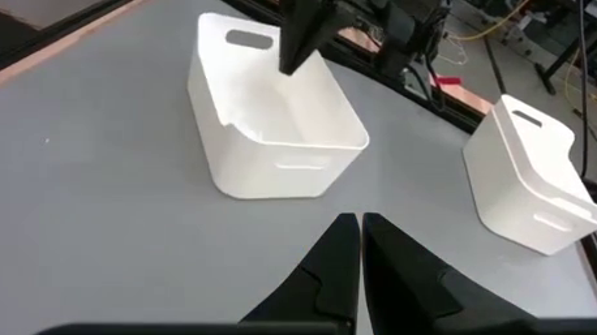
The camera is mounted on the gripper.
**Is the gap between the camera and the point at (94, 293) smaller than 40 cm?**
yes

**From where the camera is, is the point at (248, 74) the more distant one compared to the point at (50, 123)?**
yes

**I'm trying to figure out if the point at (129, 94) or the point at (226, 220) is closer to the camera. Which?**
the point at (226, 220)

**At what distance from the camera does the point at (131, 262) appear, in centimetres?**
31.5 cm

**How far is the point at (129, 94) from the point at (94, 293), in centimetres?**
21.7 cm

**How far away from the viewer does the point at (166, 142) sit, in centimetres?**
41.0 cm

